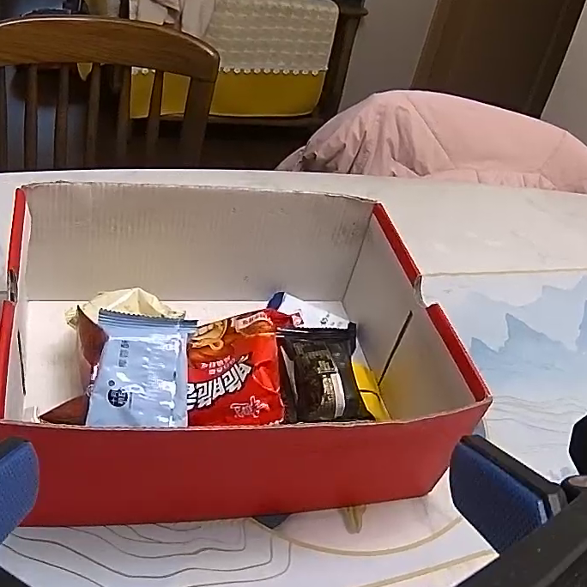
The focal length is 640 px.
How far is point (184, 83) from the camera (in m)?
2.03
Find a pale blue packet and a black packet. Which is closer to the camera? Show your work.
Pale blue packet: pixel (140, 373), depth: about 36.9 cm
Black packet: pixel (324, 373), depth: about 41.2 cm
Compare the depths: 36.9 < 41.2
Answer: pale blue packet
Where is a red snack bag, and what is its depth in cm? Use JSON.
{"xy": [238, 380], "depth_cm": 40.9}
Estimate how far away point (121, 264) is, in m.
0.49
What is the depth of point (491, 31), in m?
2.32
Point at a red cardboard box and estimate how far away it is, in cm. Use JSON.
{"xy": [233, 468], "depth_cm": 33.7}
